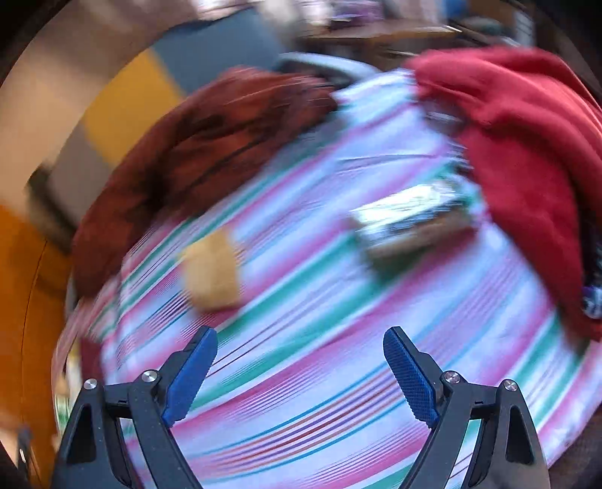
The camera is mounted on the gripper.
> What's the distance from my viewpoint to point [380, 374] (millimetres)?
~135 millimetres
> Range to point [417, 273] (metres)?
~0.155 metres
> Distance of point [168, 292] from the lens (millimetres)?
~241 millimetres
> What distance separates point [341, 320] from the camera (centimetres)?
~16.2 centimetres
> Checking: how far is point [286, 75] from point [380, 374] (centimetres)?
~38.4 centimetres
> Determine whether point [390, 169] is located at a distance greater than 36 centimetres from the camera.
no
